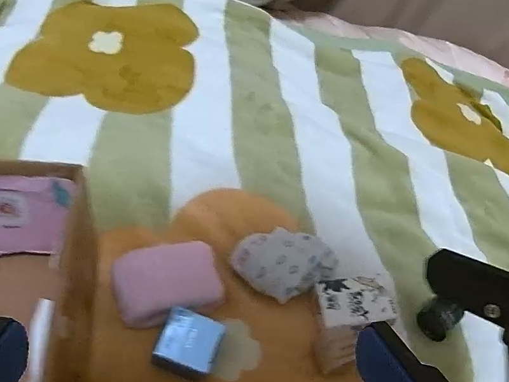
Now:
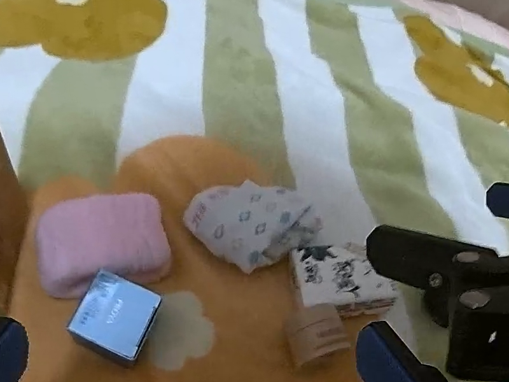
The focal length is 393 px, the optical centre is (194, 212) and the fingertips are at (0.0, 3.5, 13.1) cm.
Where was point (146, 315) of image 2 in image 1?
[215, 340]
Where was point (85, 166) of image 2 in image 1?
[145, 217]
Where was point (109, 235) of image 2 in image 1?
[176, 277]
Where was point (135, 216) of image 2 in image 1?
[194, 260]
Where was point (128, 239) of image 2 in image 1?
[191, 280]
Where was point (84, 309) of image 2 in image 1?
[166, 338]
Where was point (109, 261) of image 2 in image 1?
[178, 298]
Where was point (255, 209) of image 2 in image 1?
[289, 254]
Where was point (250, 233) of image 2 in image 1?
[286, 273]
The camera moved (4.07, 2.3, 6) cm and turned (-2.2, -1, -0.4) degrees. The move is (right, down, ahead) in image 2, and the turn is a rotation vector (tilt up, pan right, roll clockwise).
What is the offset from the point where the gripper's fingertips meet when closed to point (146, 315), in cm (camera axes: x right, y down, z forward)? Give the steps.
Match in image 1: (215, 340)
Lens distortion: small
With the camera's turn undone = (215, 340) rotated by (2.2, 1, 0.4) degrees = (221, 324)
Parallax in x = 221 − 146 = 75 px
Pixels from centre = 221 − 194 = 27 px
Depth = (focal length × move right − pixels from centre × move ahead) / parallax = (393 × 4.07 − 27 × 6) / 75 = (1599.51 − 162) / 75 = 1437.51 / 75 = 19.2 cm
Right of the camera ≈ -2.4 cm
Down from the camera ≈ 5.2 cm
Offset = (right, down, depth) − fingertips = (-2.4, 5.2, 19.2) − (0.0, 3.5, 13.1) = (-2.4, 1.7, 6.1) cm
Would closing now pinch that exact spot? no
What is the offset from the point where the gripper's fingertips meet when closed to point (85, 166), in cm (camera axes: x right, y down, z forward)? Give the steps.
Match in image 1: (145, 217)
Lens distortion: small
With the camera's turn undone = (145, 217) rotated by (2.2, 1, 0.4) degrees = (152, 202)
Parallax in x = 152 − 85 = 67 px
Pixels from centre = 152 − 194 = -42 px
Depth = (focal length × move right − pixels from centre × move ahead) / parallax = (393 × 4.07 − (-42) × 6) / 67 = (1599.51 − (-252)) / 67 = 1851.51 / 67 = 27.6 cm
Right of the camera ≈ -7.9 cm
Down from the camera ≈ -3.3 cm
Offset = (right, down, depth) − fingertips = (-7.9, -3.3, 27.6) − (0.0, 3.5, 13.1) = (-7.9, -6.8, 14.5) cm
Would closing now pinch that exact spot? no
